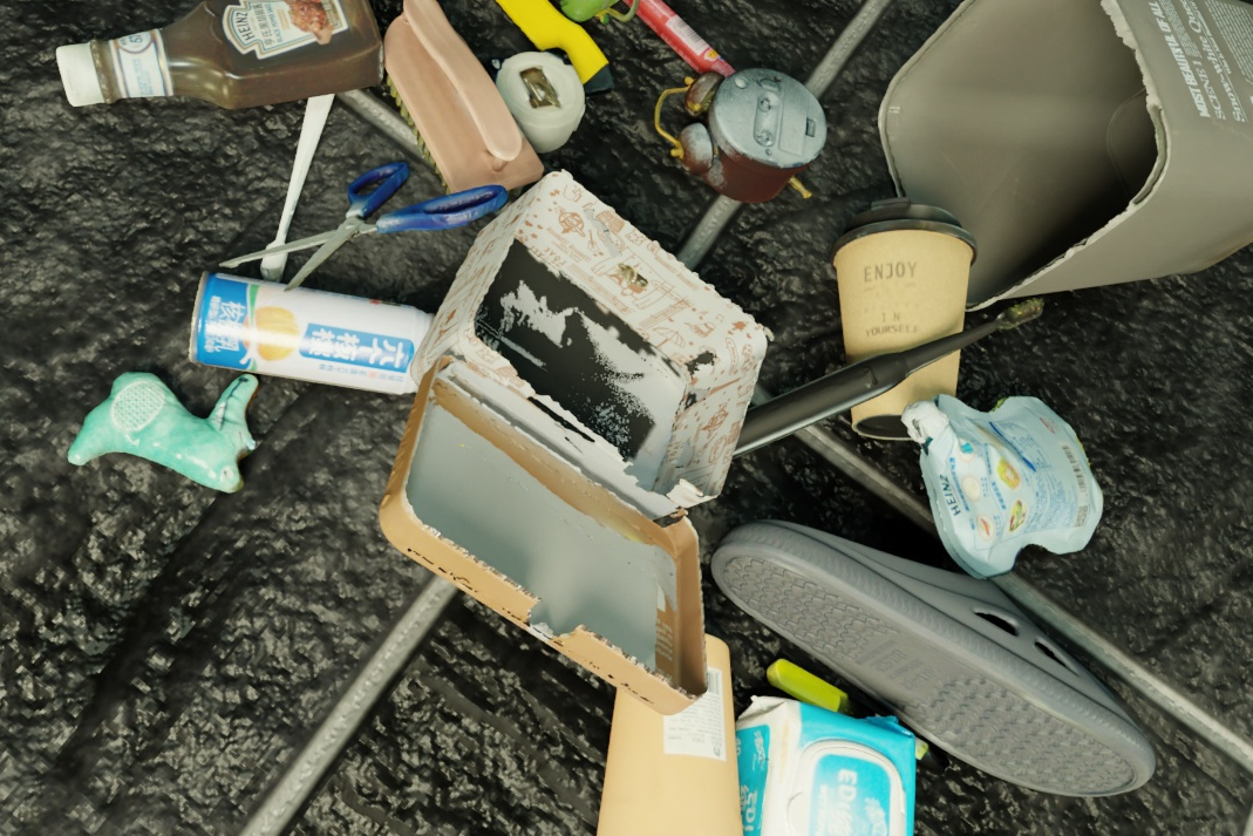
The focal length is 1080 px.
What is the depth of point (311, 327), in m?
0.598
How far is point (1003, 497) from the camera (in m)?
0.639
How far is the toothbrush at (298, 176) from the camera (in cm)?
68.7
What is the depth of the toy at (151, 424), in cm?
60.1
